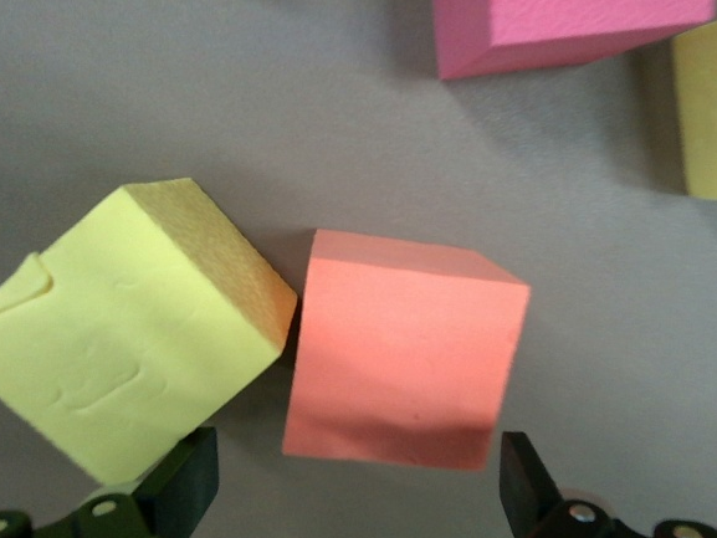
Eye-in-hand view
Prompt: Suppose a sheet of paper hides the photo's right half. Would most of the yellow block near (124, 332) be hidden?
Response: No.

Prompt: Which arrow key, right or left, moves a cursor on this image from the yellow block near (124, 332) toward the orange block near (405, 349)?
Response: Right.

